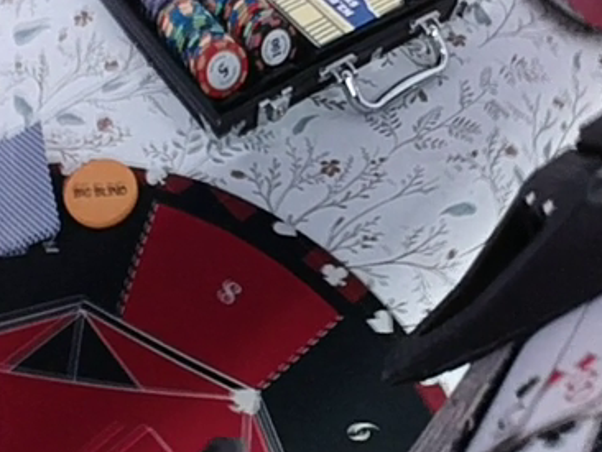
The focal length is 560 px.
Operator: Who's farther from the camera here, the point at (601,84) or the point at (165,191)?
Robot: Farther: the point at (601,84)
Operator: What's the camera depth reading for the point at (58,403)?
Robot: Its depth is about 28.7 cm.
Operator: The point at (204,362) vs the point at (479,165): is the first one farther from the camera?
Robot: No.
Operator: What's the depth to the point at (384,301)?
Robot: The depth is 34.1 cm.
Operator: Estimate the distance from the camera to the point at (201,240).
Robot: It's roughly 34.1 cm from the lens.
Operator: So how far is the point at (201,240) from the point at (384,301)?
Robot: About 11.8 cm, straight-line.
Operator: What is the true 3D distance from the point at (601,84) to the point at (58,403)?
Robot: Looks like 50.1 cm.
